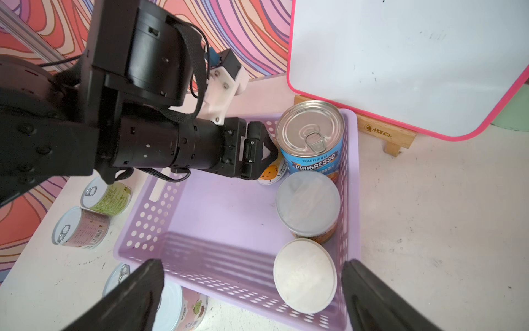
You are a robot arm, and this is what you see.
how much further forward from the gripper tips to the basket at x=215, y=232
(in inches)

7.4 in

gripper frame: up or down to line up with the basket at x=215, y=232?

down

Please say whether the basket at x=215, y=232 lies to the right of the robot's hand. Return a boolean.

false

